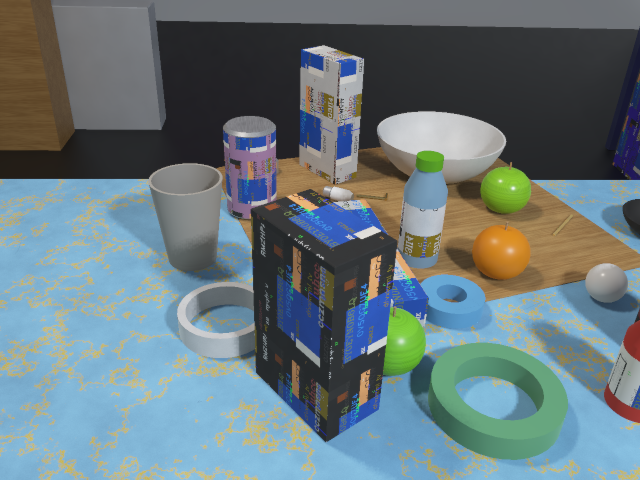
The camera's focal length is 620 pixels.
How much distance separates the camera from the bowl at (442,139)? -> 101.0 centimeters
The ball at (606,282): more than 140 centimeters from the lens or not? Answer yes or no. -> No
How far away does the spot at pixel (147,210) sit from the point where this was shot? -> 83.4 centimeters
